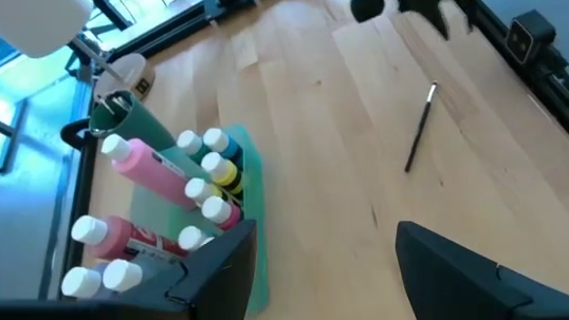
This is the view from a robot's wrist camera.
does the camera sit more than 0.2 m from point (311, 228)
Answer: Yes
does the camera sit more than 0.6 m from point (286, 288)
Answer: No
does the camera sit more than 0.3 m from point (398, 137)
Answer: Yes
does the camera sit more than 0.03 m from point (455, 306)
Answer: Yes
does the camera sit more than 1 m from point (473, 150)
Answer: No
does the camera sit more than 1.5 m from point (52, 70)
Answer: Yes
